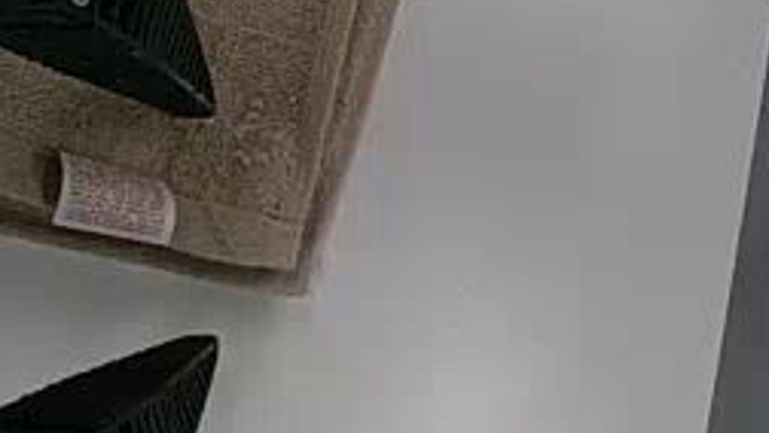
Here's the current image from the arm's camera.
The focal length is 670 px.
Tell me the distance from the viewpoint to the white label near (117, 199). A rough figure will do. Approximately 6 inches
